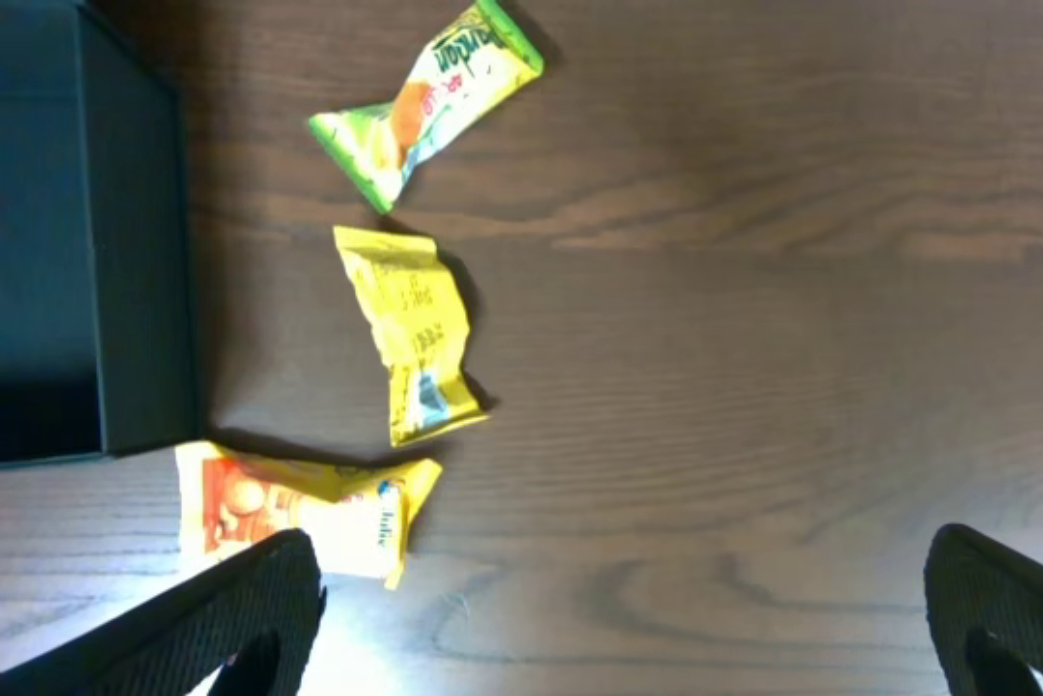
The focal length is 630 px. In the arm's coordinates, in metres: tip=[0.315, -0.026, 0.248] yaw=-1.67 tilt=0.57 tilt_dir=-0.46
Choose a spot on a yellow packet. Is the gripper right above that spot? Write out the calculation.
Yellow packet: at (252, 495)
Going straight down, the gripper lands at: (510, 453)
Gap right in the picture: about -0.118 m
Gap up in the picture: about -0.015 m
Picture right, in the arm's axes = (cos(yaw), sin(yaw)) = (cos(-1.67), sin(-1.67)) = (-0.099, -0.995)
Picture up, in the arm's axes = (-sin(yaw), cos(yaw)) = (0.995, -0.099)
Move = gap right * picture right + gap up * picture up = -0.118 * (-0.099, -0.995) + (-0.015) * (0.995, -0.099) = (-0.003, 0.119) m
Goal = tip + move = (0.315, -0.026) + (-0.003, 0.119) = (0.312, 0.093) m
Distance to move = sqrt((-0.003)^2 + 0.119^2) = 0.119 m
Lined up (within 0.02 m)? 0.119 >= 0.02, so no
